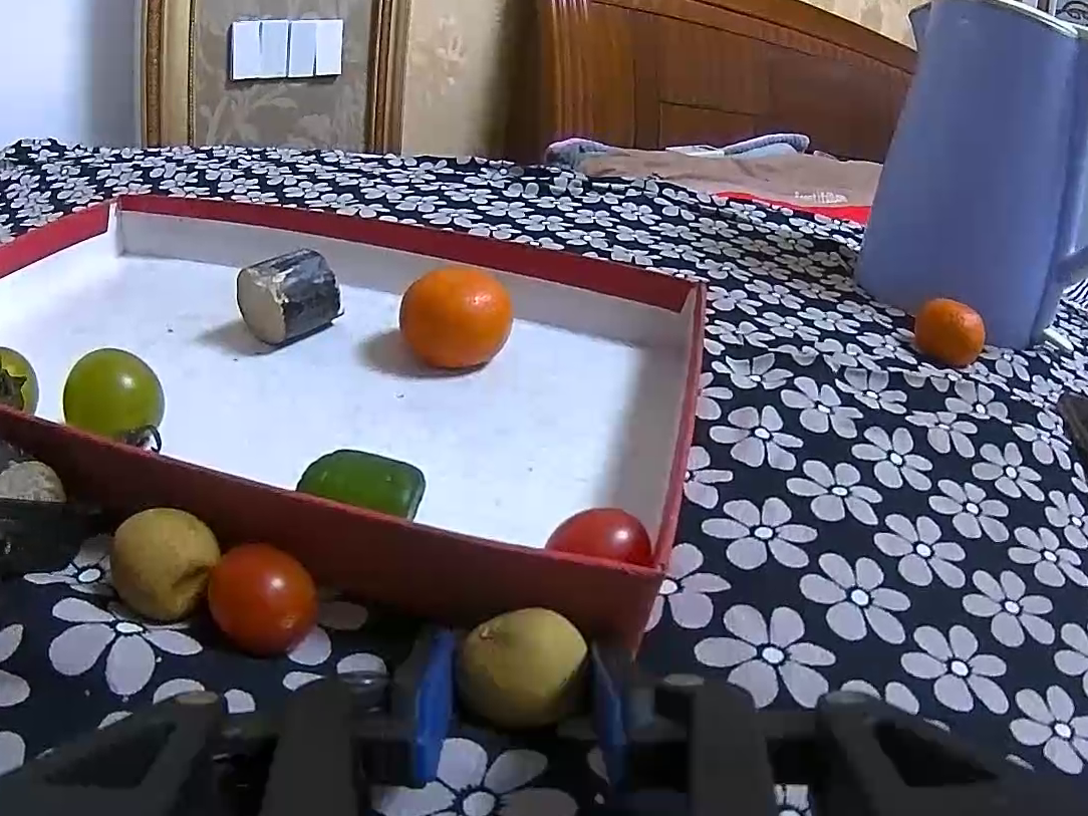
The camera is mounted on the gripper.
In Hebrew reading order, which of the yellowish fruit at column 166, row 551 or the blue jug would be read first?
the blue jug
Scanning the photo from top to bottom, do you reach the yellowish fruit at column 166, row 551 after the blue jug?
yes
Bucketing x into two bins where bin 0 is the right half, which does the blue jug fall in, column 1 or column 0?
column 0
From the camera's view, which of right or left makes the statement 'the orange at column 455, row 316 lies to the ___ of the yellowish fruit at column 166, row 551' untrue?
left
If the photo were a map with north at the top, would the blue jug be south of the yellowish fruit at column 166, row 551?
no
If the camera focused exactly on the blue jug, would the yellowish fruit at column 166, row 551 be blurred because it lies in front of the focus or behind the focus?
in front of the focus
